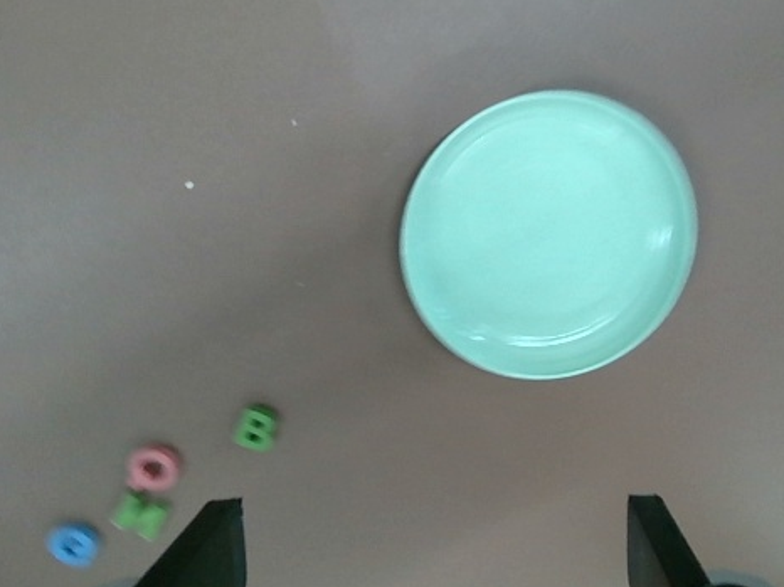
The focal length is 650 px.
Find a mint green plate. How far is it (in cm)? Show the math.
Location: (547, 234)
Edge pixels: (401, 234), (695, 234)
Apparent span = 695 − 401 = 294 px
True span ≈ 19.9 cm
Distance from the camera = focal length × true span / apparent span = 650 × 19.9 / 294 = 44.0 cm
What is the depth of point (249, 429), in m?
0.480
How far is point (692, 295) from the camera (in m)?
0.482
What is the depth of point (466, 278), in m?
0.457
